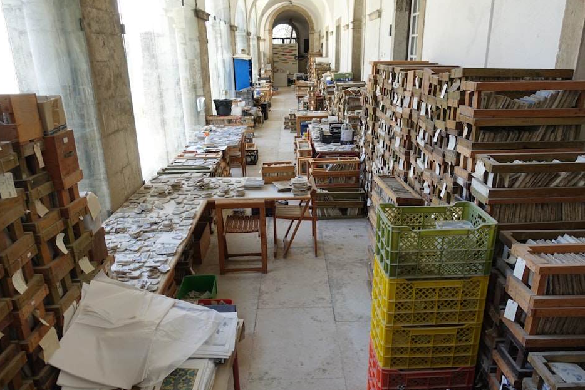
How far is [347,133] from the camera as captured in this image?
29.1 feet

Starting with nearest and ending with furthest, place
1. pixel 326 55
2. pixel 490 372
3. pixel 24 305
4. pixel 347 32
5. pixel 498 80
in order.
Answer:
pixel 24 305 < pixel 490 372 < pixel 498 80 < pixel 347 32 < pixel 326 55

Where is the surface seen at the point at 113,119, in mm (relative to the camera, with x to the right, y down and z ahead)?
(-2509, -1060, 5689)

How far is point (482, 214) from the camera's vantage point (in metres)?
2.87

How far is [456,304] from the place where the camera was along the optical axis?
2.84 m

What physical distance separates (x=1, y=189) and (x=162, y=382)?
1.46 metres

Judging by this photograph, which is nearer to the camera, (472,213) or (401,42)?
(472,213)

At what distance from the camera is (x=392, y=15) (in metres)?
9.09

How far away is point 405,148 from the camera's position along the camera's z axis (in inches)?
201

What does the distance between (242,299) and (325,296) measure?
1092 mm

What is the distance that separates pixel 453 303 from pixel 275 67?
124 feet

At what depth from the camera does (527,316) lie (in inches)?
92.7

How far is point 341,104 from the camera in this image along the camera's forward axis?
1093cm

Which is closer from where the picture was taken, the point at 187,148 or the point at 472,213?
the point at 472,213

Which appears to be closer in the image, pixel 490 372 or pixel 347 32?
pixel 490 372

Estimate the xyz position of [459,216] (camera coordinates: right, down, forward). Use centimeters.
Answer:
(133, 17, 321)

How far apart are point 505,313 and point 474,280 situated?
30 cm

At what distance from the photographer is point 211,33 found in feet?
52.1

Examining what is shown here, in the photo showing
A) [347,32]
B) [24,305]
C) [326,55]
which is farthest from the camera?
[326,55]

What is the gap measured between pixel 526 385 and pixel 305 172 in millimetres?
6940

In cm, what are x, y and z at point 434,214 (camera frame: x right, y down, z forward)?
(117, 16, 330)

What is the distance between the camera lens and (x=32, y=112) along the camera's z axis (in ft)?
7.97

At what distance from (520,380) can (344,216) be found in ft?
17.9
